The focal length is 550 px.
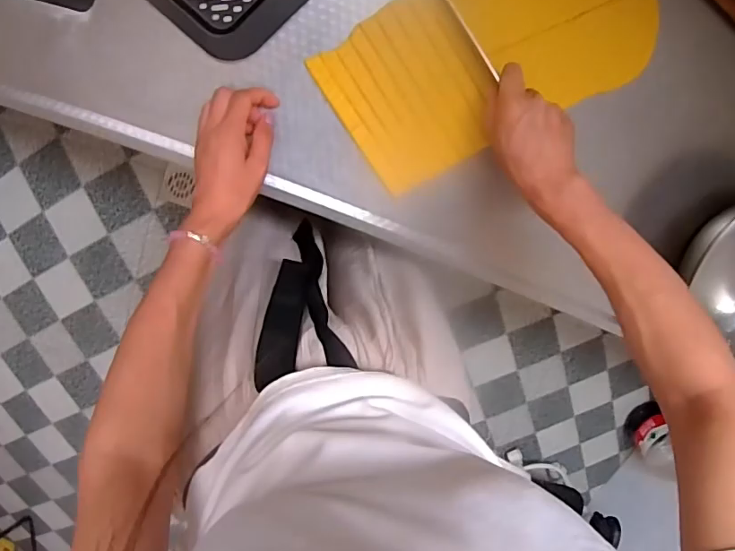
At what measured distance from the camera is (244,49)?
452mm

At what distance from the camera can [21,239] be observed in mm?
1269

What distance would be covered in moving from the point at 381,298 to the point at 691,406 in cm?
31.8

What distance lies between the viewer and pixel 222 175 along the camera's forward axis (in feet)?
1.440

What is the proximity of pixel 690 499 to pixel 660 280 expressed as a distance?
155mm

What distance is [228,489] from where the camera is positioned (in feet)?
1.111

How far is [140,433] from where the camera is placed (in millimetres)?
327

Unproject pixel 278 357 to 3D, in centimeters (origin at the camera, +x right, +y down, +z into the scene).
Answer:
(-6.9, 6.3, 42.2)

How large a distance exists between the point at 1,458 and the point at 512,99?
2.057 metres

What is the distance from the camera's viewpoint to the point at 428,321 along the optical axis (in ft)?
1.785

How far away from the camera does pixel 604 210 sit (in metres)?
0.385

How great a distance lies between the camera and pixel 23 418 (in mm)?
1558

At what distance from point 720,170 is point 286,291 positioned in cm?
52.7

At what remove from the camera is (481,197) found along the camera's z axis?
522mm

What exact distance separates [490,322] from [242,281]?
1044 millimetres

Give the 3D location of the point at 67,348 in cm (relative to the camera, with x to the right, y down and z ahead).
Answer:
(-86.9, 18.9, 141.2)

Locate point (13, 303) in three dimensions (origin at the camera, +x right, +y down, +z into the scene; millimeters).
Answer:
(-1027, 56, 1359)

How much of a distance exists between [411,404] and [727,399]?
221 millimetres
